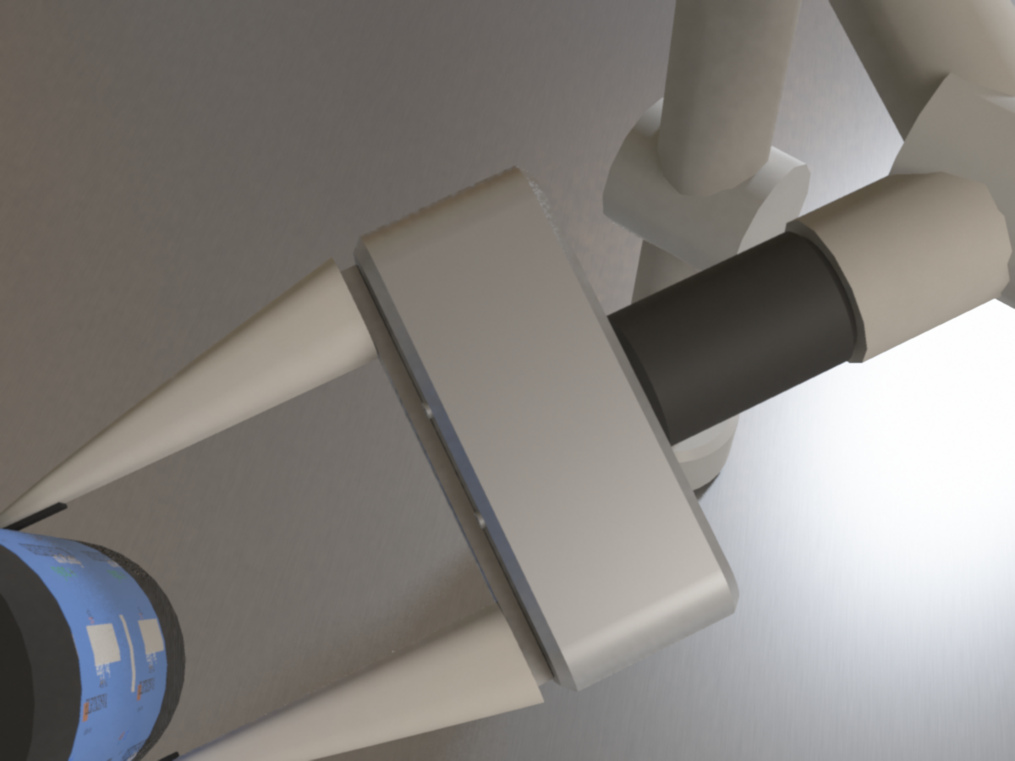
* **which nearer point (x=375, y=375) or point (x=649, y=243):** point (x=649, y=243)
* **point (x=622, y=269)-point (x=695, y=451) closer to camera:** point (x=695, y=451)
* **estimated depth of point (x=45, y=508):** 43.1 centimeters
* **depth at point (x=199, y=239):** 87.4 centimeters
* **point (x=679, y=732) depth:** 68.8 centimeters
